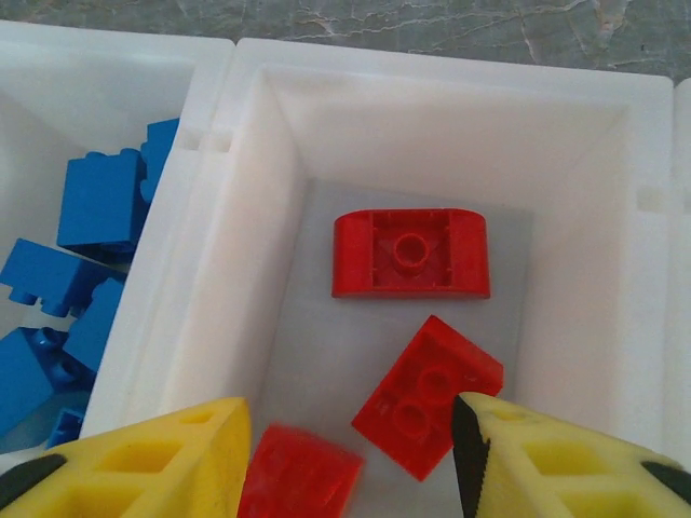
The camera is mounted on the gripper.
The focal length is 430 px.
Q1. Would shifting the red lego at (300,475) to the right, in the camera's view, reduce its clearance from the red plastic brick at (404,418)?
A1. Yes

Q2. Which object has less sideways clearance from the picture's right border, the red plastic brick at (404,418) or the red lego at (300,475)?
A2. The red plastic brick

